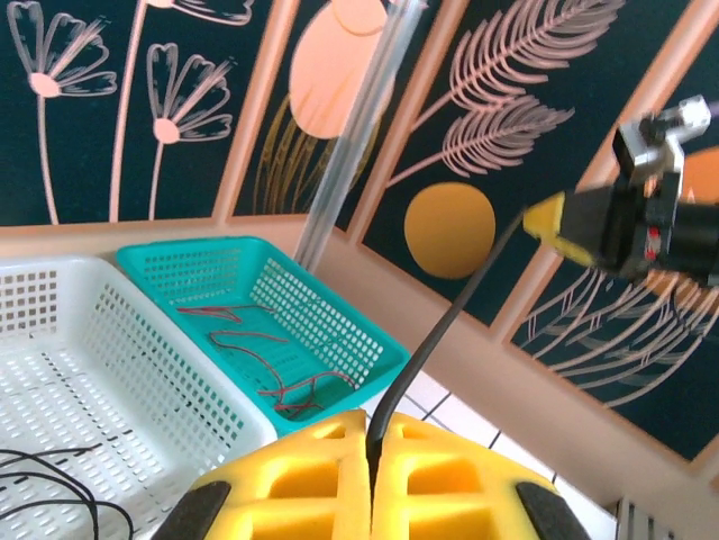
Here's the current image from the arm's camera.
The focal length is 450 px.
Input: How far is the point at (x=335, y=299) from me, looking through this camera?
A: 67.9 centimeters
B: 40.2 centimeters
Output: A
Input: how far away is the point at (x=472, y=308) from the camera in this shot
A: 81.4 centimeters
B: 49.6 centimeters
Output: A
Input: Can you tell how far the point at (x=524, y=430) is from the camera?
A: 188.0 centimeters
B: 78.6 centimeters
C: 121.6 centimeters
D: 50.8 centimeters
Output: B
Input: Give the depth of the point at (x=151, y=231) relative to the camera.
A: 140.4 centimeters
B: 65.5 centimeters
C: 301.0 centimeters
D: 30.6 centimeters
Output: B
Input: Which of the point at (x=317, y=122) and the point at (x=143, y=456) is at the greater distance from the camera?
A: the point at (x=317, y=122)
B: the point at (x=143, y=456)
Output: A
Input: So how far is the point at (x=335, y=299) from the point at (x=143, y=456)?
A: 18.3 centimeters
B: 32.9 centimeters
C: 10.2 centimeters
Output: B
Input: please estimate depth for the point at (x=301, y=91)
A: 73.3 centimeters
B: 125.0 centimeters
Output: A
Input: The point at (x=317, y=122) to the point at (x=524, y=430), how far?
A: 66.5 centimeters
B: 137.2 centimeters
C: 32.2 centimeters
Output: A
